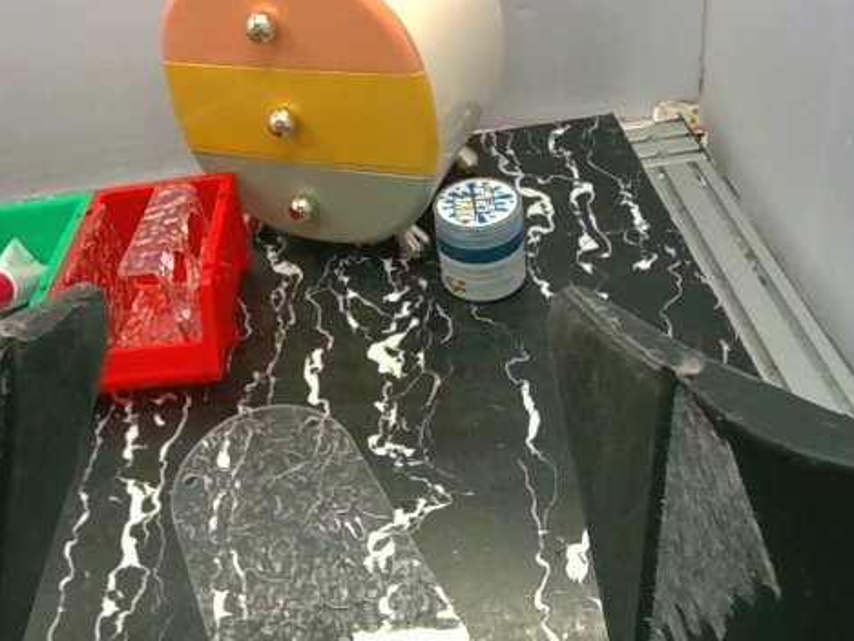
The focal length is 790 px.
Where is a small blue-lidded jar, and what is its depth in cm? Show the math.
Position in the image: (479, 207)
Edge pixels: (476, 177), (482, 300)
Apparent size = sqrt((482 - 476)^2 + (300 - 177)^2) = 123 px
Physical size ≈ 9.0 cm
Depth = focal length * physical size / apparent size = 790 * 9.0 / 123 = 57.8 cm
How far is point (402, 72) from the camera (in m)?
0.526
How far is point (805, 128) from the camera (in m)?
0.552
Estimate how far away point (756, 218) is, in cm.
65.7
